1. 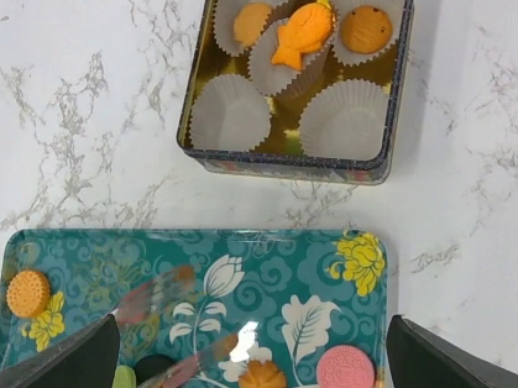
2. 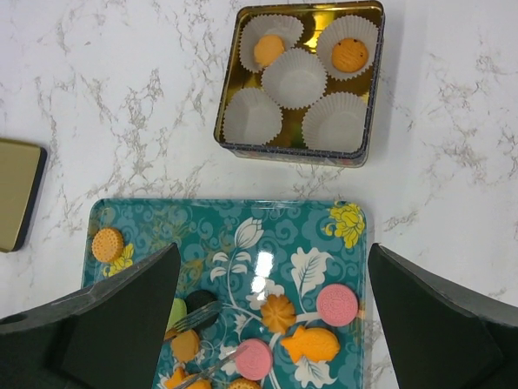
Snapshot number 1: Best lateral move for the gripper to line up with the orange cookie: left.
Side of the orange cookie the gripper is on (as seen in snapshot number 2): left
